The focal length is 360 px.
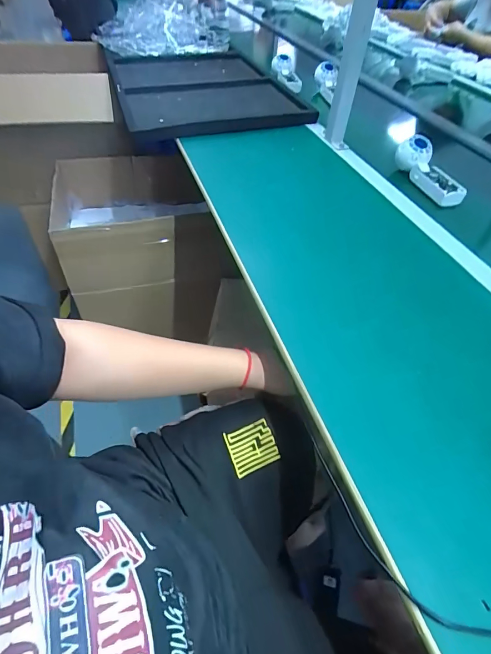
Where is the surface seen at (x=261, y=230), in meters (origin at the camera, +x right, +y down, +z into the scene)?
(0.047, -0.276, 1.035)

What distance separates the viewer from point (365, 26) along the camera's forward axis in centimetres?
59.6

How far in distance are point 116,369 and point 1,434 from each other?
18.9 centimetres

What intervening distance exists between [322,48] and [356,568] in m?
1.91

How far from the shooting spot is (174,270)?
3.276ft

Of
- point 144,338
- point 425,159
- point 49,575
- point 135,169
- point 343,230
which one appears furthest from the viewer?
point 135,169

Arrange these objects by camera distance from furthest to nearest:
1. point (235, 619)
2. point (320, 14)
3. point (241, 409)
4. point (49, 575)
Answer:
point (320, 14) → point (241, 409) → point (235, 619) → point (49, 575)

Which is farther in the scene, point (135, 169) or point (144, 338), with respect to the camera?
point (135, 169)

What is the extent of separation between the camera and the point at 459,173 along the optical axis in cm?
109.4

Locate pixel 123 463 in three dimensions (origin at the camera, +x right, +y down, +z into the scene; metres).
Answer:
(-0.144, 0.161, 0.426)

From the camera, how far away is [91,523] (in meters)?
0.28

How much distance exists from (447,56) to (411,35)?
37.8 cm

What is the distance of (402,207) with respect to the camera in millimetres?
676

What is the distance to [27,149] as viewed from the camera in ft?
3.36

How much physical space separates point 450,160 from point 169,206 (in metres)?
0.90

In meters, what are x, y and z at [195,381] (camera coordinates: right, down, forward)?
(-0.063, 0.070, 0.460)

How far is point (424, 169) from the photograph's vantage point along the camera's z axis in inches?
27.69

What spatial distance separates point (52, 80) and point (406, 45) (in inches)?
55.05

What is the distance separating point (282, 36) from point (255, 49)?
0.17 meters

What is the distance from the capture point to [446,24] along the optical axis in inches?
60.82

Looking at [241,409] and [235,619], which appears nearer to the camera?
[235,619]

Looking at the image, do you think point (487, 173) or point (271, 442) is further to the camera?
point (487, 173)

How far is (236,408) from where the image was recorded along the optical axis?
496mm
